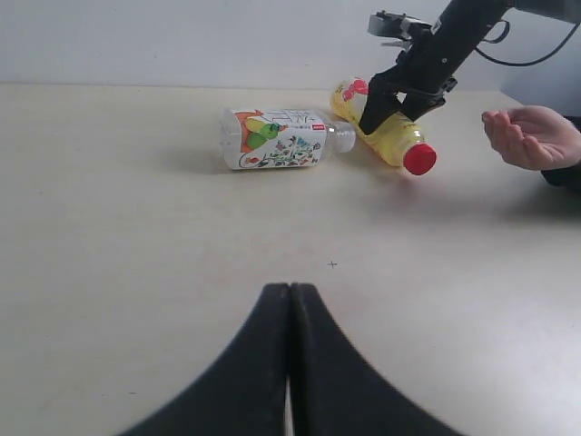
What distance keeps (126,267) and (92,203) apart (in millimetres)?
94

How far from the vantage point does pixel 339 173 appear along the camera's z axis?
0.582 metres

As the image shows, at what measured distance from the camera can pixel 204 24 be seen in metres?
0.647

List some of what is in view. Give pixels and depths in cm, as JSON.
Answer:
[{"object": "red cap", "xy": [419, 159], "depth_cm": 58.9}, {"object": "white fruit-print label", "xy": [277, 137], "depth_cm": 52.6}]

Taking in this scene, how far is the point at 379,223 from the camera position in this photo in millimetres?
508

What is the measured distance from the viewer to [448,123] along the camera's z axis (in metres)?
0.815

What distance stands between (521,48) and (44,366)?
104.1 cm

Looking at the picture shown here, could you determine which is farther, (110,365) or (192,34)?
(192,34)

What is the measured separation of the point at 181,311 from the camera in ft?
1.150

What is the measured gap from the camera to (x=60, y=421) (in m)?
0.269

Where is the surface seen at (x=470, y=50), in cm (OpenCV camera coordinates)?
(20.4, -16.5, 50.5)

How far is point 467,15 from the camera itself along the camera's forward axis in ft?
1.571

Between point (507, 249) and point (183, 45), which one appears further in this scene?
point (183, 45)

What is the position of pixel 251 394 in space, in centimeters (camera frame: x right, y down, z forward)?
(-0.6, 3.0, 6.8)

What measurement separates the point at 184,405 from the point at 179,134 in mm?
535

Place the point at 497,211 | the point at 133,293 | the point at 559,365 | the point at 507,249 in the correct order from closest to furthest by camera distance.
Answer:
the point at 133,293
the point at 559,365
the point at 507,249
the point at 497,211

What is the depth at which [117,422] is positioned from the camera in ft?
0.903

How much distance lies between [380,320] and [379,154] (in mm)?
301
